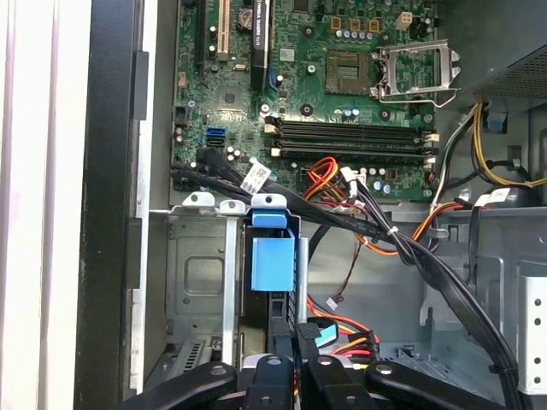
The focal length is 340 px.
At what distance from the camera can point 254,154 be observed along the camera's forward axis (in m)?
0.309

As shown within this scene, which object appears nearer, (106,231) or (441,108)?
(106,231)

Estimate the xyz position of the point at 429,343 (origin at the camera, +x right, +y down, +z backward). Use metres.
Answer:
(0.156, 0.133, -0.332)

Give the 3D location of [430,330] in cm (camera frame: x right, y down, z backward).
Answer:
(15.8, 12.1, -33.5)

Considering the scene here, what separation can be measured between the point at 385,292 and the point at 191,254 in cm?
19.2

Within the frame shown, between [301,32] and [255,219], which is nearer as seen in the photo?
[255,219]

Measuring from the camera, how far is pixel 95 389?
0.143 metres

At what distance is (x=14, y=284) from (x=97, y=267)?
0.231 m

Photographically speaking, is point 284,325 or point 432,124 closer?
point 284,325

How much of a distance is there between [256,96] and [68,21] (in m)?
0.192

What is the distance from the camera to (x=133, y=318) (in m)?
0.151

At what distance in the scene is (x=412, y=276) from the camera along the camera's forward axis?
337mm

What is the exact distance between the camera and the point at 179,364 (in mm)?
252

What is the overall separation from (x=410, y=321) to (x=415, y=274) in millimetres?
47

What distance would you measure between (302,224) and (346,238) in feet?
0.150

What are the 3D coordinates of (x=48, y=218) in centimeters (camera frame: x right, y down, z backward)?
(-20.6, 0.9, -31.0)

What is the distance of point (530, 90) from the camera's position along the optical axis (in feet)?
0.948

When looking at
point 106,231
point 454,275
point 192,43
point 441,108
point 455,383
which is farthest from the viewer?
point 441,108

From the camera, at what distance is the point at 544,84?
0.907 feet

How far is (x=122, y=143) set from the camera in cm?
14.7

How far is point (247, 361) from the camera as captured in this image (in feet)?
0.388

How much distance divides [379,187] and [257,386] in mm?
248

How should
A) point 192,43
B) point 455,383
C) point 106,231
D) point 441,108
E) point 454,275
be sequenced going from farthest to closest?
1. point 441,108
2. point 192,43
3. point 455,383
4. point 454,275
5. point 106,231
